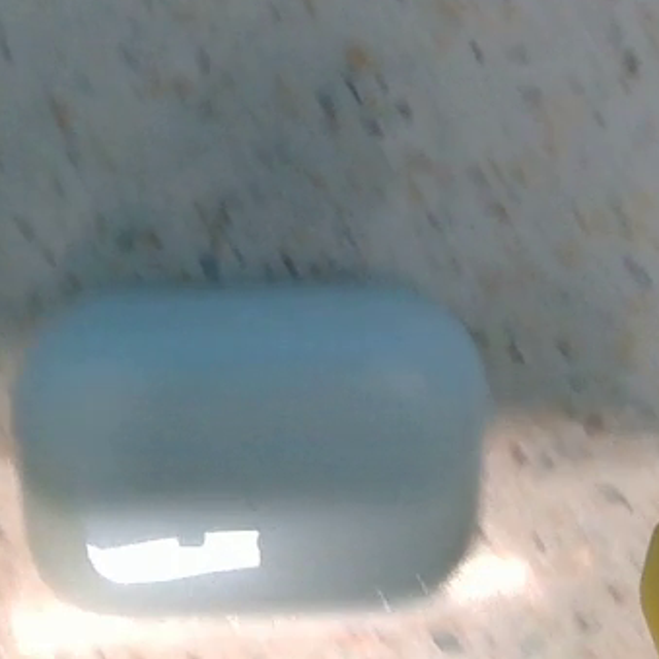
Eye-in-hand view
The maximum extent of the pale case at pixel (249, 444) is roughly 5.7 cm.
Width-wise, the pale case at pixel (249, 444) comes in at 4.0 cm.
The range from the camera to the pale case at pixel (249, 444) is 8.9 cm.
